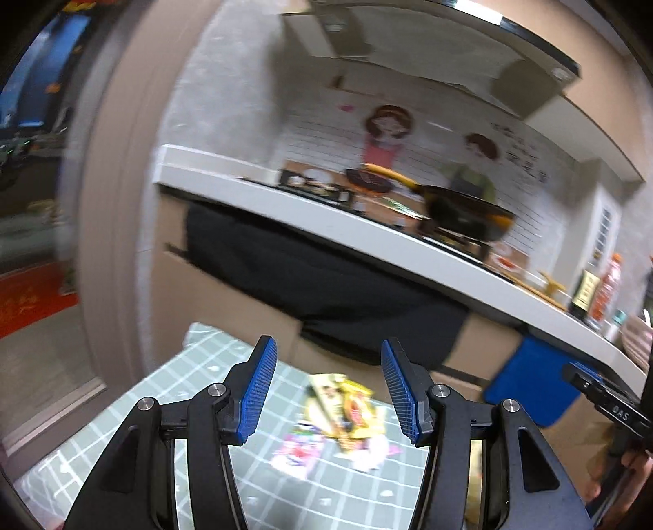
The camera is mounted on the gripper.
Measure the straight-line distance from the pink wrapper near [300, 449] to the spot at pixel [407, 148]. Answer: 1.030 m
Give the 3D distance separating the spot at pixel [368, 430] and the spot at pixel [431, 330]. Answer: 0.218 m
What distance is the spot at pixel [407, 148] from the camera at? Answer: 0.883 m
Give me the range from the camera to the spot at pixel [423, 294]. Answer: 0.439 m
So how far away from us is the spot at pixel [493, 110] in this picture? Answer: 0.724 m
Work out whether the spot at pixel [483, 279] or the pink wrapper near [300, 449] is the more distant one. Answer: The spot at pixel [483, 279]
Depth to the spot at pixel [431, 330], please. Answer: 0.435 m
the depth at the spot at pixel [255, 438]? Answer: 0.326 m
